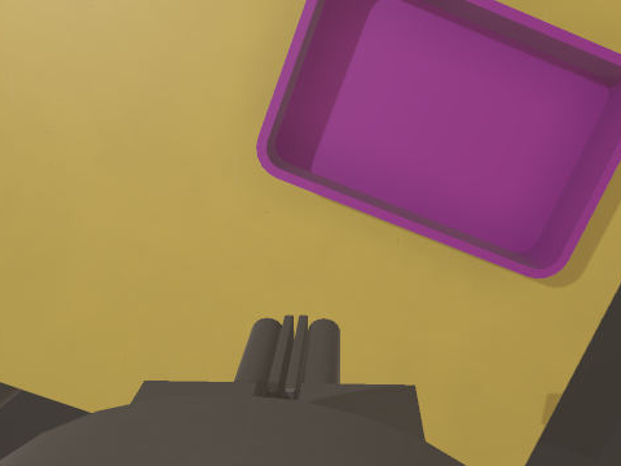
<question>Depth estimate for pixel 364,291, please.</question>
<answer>Roughly 400 mm</answer>
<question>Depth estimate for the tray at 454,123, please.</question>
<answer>Roughly 364 mm</answer>
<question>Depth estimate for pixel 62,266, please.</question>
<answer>Roughly 412 mm</answer>
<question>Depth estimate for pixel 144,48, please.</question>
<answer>Roughly 371 mm</answer>
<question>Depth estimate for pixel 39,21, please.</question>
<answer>Roughly 372 mm</answer>
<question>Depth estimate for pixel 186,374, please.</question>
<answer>Roughly 426 mm</answer>
